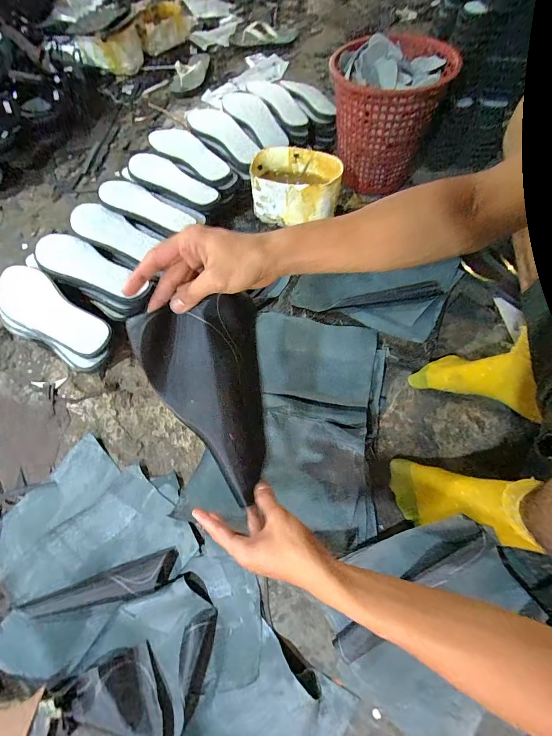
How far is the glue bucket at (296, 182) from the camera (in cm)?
77.7
